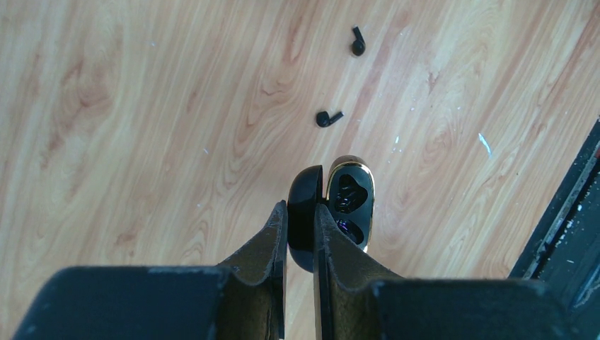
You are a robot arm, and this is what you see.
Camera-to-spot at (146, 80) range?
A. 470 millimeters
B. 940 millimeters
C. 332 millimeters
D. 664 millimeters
C. 332 millimeters
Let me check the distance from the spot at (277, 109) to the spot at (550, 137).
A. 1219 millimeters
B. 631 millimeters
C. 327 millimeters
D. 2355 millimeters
C. 327 millimeters
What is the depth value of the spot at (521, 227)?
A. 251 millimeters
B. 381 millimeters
B. 381 millimeters
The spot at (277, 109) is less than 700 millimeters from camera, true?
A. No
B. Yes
B. Yes
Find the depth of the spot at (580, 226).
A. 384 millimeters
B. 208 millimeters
A. 384 millimeters
